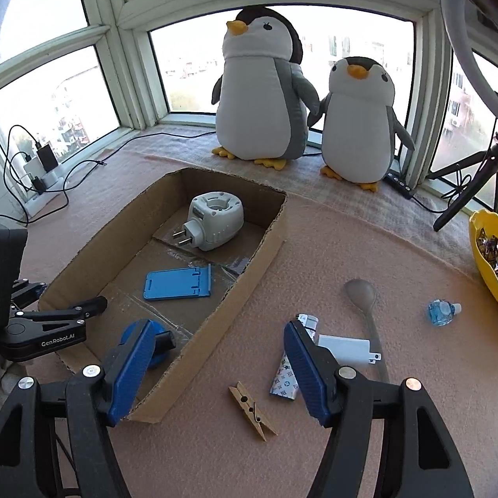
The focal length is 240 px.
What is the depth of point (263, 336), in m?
0.219
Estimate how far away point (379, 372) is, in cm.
17.4
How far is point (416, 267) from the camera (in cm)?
23.1
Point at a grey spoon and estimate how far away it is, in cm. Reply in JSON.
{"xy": [362, 293], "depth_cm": 22.7}
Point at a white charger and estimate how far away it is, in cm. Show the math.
Pixel: (216, 213)
Endpoints: (188, 210), (234, 235)
Apparent span = √((234 - 188)² + (235 - 210)²) = 52 px
Actual span ≈ 5.8 cm
Distance from the camera = focal length × actual span / apparent span = 240 × 5.8 / 52 = 26.8 cm
